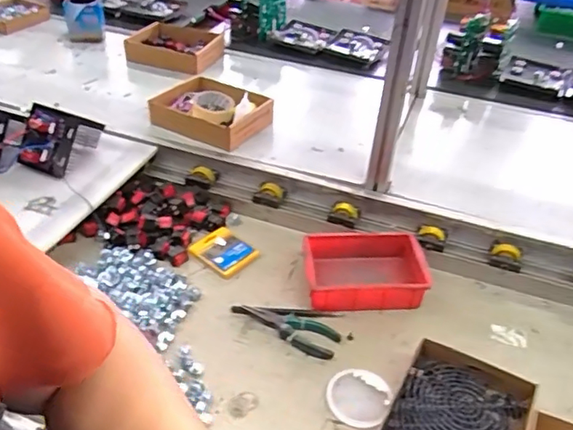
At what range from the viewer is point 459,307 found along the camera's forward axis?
911mm

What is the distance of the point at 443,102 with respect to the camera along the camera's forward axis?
136.1cm

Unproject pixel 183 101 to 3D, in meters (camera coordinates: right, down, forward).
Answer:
(-0.223, -0.246, 1.190)

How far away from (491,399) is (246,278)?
1.400 ft

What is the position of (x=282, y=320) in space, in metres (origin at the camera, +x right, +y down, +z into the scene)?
(-0.006, 0.164, 0.851)

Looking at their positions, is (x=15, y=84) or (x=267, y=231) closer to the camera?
(x=267, y=231)

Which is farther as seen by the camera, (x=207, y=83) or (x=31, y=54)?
(x=31, y=54)

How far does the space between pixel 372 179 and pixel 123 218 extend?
18.41 inches

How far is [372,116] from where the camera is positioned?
1.28 meters

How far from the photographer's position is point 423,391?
28.60 inches

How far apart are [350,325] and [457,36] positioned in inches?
35.76

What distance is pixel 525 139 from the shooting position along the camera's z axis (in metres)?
1.31

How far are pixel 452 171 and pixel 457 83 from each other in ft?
0.87

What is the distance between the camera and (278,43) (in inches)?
60.74

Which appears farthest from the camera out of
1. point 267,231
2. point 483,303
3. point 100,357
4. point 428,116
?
point 428,116

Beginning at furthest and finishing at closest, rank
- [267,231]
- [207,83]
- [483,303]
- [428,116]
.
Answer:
1. [428,116]
2. [207,83]
3. [267,231]
4. [483,303]

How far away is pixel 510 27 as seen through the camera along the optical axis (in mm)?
1426

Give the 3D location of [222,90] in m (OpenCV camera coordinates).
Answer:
(-0.142, -0.277, 1.224)

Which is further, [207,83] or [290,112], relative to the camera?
[290,112]

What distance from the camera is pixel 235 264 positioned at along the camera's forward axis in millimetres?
953

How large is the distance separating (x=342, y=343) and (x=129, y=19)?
1258 mm

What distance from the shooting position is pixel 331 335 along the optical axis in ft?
2.78

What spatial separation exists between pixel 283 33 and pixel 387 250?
85.3 centimetres
